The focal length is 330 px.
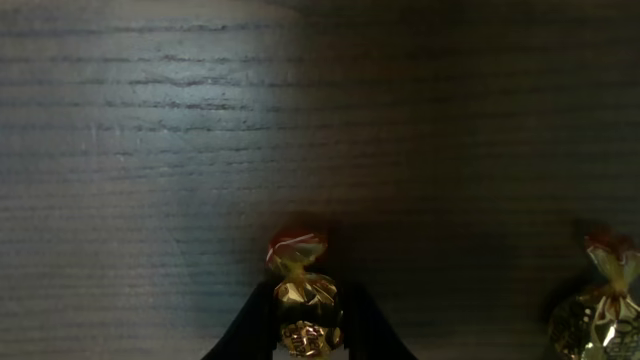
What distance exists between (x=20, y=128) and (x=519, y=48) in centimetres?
12.9

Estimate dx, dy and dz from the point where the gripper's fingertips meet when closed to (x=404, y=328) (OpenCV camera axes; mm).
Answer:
(28, 17, 7)

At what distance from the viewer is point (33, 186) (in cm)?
8.8

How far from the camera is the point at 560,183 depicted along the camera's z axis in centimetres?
9.3

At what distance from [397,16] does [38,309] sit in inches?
5.26

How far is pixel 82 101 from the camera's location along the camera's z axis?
8.2 cm

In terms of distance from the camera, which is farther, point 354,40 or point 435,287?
point 435,287

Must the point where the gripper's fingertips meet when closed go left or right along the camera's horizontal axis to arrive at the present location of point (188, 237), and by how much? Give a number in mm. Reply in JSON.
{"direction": "left", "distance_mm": 38}

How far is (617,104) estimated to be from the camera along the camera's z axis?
8.7cm

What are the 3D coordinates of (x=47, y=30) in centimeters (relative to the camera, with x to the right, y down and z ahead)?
(-6.4, -3.6, 7.7)

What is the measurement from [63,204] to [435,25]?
10.9 centimetres

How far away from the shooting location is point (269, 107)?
0.084 m

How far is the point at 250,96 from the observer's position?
8.3 centimetres

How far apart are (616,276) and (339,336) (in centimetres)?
7.8

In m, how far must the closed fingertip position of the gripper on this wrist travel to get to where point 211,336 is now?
0.040

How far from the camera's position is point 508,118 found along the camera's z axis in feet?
0.285

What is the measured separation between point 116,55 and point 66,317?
8.2cm

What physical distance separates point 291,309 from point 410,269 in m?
0.042

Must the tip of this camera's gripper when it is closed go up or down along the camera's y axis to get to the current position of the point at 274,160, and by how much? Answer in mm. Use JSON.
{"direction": "up", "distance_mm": 37}

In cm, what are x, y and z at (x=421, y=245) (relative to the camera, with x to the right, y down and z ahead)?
(3.1, 1.9, 9.7)

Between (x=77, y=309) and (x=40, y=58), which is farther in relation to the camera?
(x=77, y=309)

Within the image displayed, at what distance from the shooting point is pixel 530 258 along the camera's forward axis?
3.93 inches

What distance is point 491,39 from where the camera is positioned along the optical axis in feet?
0.265

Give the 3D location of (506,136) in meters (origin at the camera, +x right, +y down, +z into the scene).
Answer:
(0.051, -0.013, 0.088)
